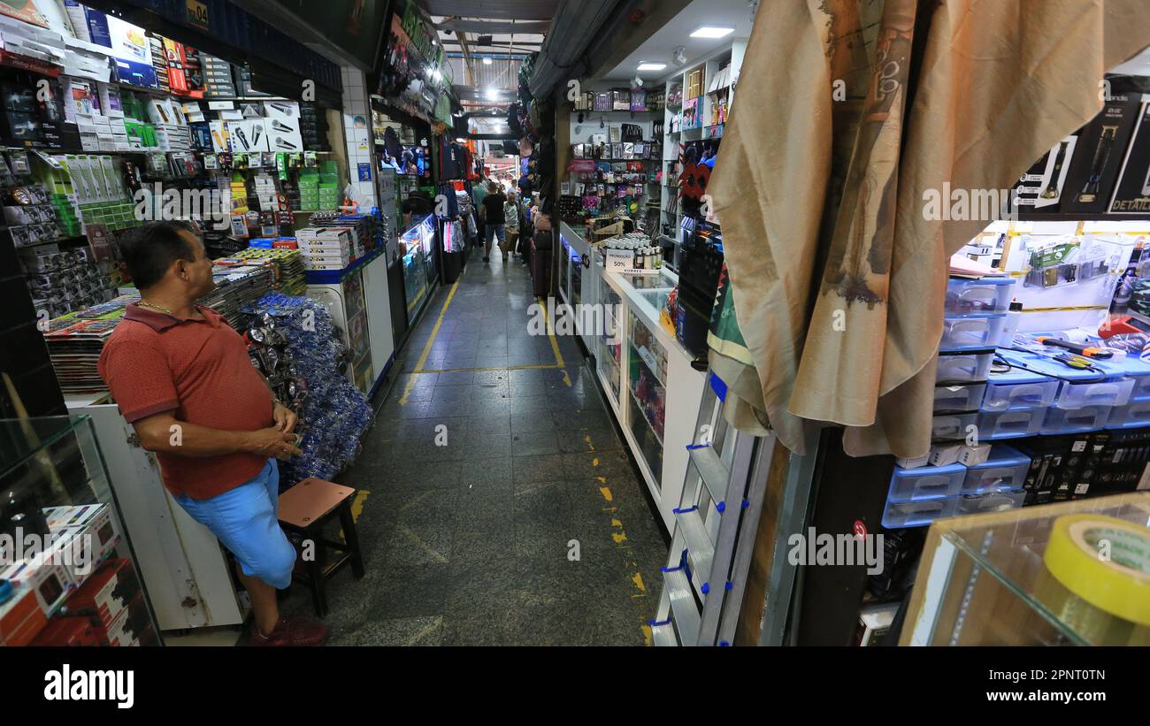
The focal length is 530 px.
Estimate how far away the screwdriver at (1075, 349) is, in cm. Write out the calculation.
Edge pixels: (1037, 340), (1113, 356)
Real size across the view ≈ 31.4 cm
Size in pixels = √((1113 - 1037)² + (356 - 340)²) = 78 px
Distance = focal length × real size / size in pixels = 530 × 31.4 / 78 = 213.4 cm
